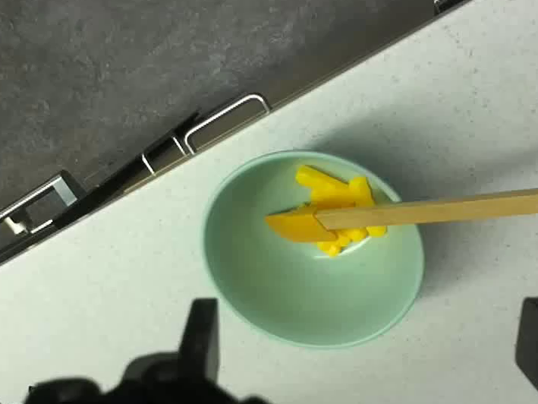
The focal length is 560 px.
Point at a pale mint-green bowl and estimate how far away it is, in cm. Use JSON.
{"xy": [322, 301], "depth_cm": 44.8}
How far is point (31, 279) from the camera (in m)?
0.59
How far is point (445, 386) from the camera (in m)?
0.54
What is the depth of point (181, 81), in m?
1.33
